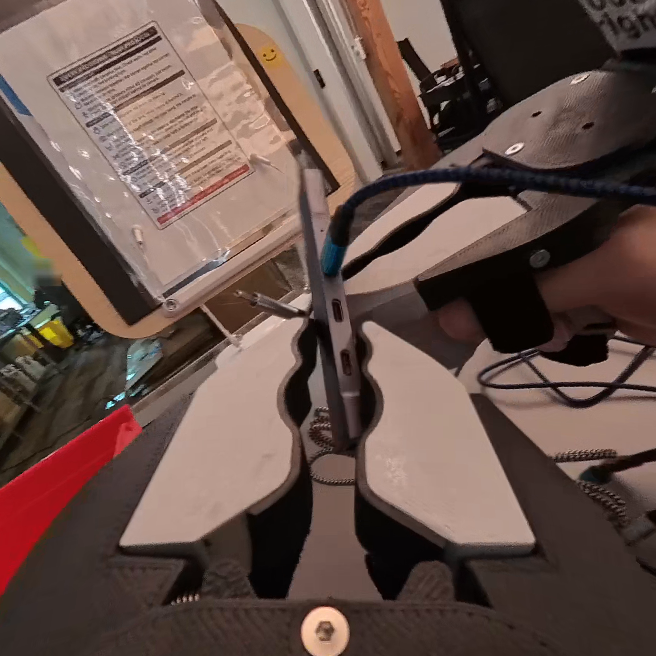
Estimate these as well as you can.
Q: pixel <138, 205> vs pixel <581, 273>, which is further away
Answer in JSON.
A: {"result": "pixel <138, 205>"}
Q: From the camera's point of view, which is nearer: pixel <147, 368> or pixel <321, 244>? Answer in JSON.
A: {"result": "pixel <321, 244>"}
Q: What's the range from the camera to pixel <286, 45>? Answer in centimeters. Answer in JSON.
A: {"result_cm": 383.8}
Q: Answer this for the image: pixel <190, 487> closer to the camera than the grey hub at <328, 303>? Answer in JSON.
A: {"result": true}
